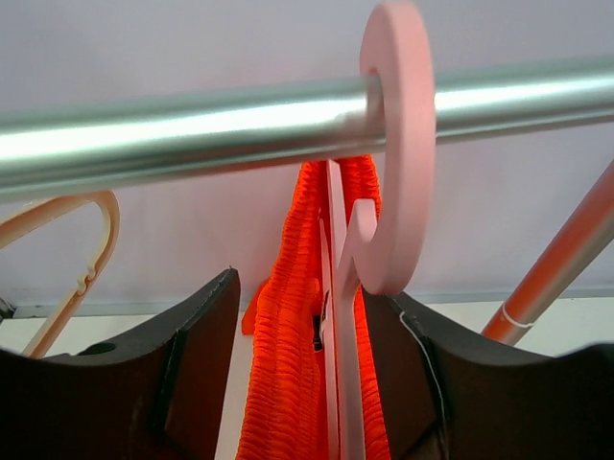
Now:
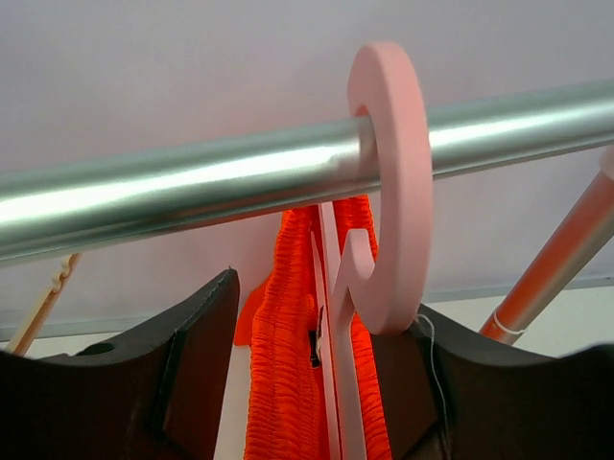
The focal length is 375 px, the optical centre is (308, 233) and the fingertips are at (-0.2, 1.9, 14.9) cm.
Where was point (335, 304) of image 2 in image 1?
[340, 277]
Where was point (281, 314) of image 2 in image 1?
[286, 295]
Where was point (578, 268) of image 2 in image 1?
[584, 266]
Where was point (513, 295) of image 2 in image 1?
[521, 289]
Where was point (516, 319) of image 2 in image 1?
[523, 312]
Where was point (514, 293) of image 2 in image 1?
[522, 286]
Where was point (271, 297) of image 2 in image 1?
[277, 277]
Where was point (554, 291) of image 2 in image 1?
[560, 287]
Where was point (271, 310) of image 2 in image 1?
[276, 289]
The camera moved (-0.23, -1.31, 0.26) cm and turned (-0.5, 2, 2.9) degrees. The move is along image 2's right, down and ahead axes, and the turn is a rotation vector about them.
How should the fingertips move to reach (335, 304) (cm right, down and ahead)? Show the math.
In image 1: (340, 277)
Lens distortion: small
Without the rotation = (340, 277) rotated by (0.5, -2, -2.9) degrees = (329, 272)
Parallax in y = 272 − 304 = -32 px
Pixels from centre = 272 − 233 = 39 px
Depth = (focal length × move down − pixels from centre × move ahead) / parallax = (375 × (-1.31) − 39 × 0.26) / (-32) = (-491.25 − 10.14) / (-32) = -501.39 / (-32) = 15.7 cm
Right of the camera = (x − centre x) × depth / focal length = (335 − 308) × 15.7 / 375 = 1.1 cm
Down from the camera = (y − centre y) × depth / focal length = (304 − 233) × 15.7 / 375 = 3.0 cm
Offset = (right, down, depth) − fingertips = (1.1, 3.0, 15.7) − (-0.2, 1.9, 14.9) = (1.3, 1.1, 0.8) cm
Between the fingers? maybe
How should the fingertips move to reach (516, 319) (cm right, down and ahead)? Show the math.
In image 1: (523, 312)
Lens distortion: small
Without the rotation = (523, 312) rotated by (0.5, -2, -2.9) degrees = (509, 297)
Parallax in y = 297 − 319 = -22 px
Pixels from centre = 297 − 233 = 64 px
Depth = (focal length × move down − pixels from centre × move ahead) / parallax = (375 × (-1.31) − 64 × 0.26) / (-22) = (-491.25 − 16.64) / (-22) = -507.89 / (-22) = 23.1 cm
Right of the camera ≈ 13.0 cm
Down from the camera ≈ 5.4 cm
Offset = (right, down, depth) − fingertips = (13.0, 5.4, 23.1) − (-0.2, 1.9, 14.9) = (13.2, 3.5, 8.2) cm
Between the fingers? no
